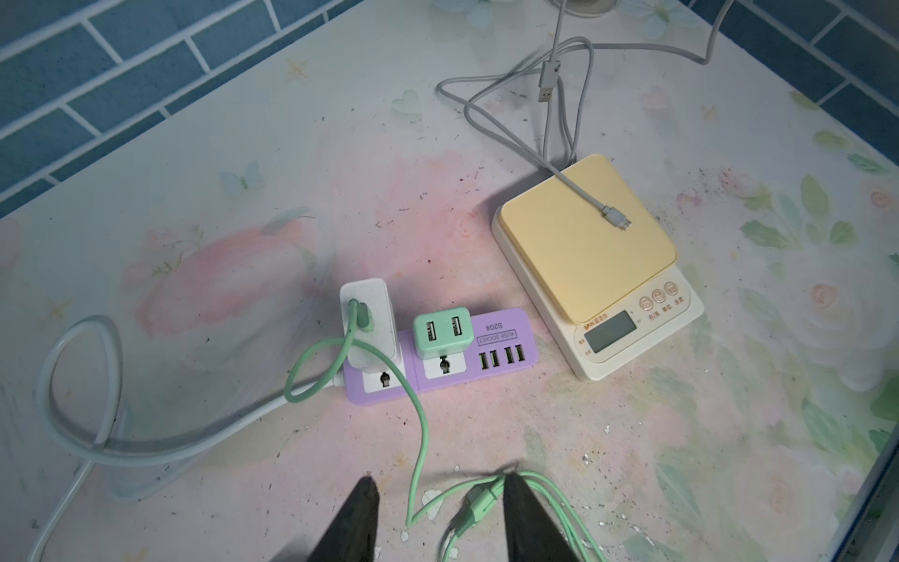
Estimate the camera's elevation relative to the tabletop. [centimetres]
It's 28.7 centimeters up.
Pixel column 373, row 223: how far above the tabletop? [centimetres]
It's 0.0 centimeters up.
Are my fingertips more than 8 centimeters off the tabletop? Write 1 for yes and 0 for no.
1.
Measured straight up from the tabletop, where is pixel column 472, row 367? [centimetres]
It's 3.0 centimeters up.
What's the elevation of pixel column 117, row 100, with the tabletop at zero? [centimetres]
Its height is 3.3 centimeters.
